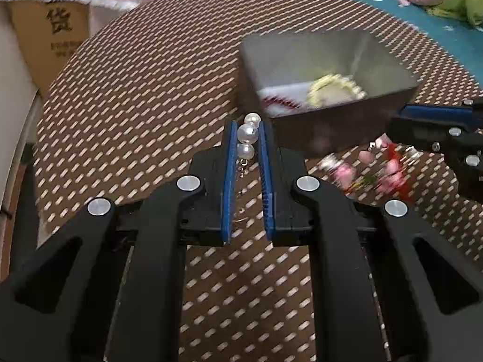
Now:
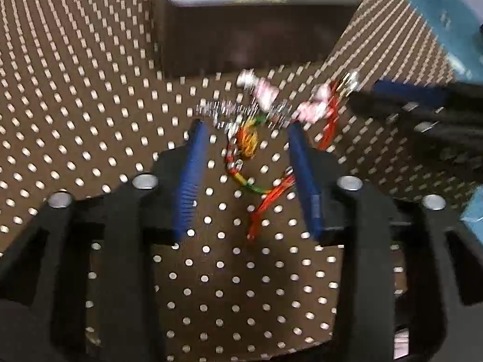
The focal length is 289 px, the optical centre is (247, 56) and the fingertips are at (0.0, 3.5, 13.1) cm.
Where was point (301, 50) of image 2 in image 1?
[371, 131]
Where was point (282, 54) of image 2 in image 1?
[356, 138]
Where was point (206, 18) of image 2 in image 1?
[295, 119]
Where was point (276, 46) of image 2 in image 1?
[350, 133]
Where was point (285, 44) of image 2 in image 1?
[358, 130]
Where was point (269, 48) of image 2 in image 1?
[345, 134]
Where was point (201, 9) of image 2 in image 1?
[292, 116]
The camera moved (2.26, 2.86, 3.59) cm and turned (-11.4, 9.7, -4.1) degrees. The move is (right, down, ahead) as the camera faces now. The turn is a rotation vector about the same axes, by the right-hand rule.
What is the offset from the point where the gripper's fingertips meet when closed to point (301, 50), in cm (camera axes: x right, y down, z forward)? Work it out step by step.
In image 1: (371, 131)
Lens distortion: too large to triangulate
Estimated depth ≈ 22.4 cm
Right of the camera = (x − centre x) × depth / focal length = (301 − 247) × 22.4 / 289 = 4.2 cm
Down from the camera = (y − centre y) × depth / focal length = (50 − 56) × 22.4 / 289 = -0.5 cm
From the fingertips = (right, down, depth) − fingertips = (4.2, -0.5, 22.4) − (0.0, 3.5, 13.1) = (4.2, -4.0, 9.3) cm
Would the fingertips close on that exact spot? no
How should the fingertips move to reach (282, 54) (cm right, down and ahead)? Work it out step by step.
In image 1: (356, 138)
Lens distortion: too large to triangulate
Estimated depth ≈ 21.9 cm
Right of the camera = (x − centre x) × depth / focal length = (282 − 247) × 21.9 / 289 = 2.7 cm
Down from the camera = (y − centre y) × depth / focal length = (54 − 56) × 21.9 / 289 = -0.2 cm
From the fingertips = (right, down, depth) − fingertips = (2.7, -0.2, 21.9) − (0.0, 3.5, 13.1) = (2.7, -3.7, 8.8) cm
Would the fingertips close on that exact spot? no
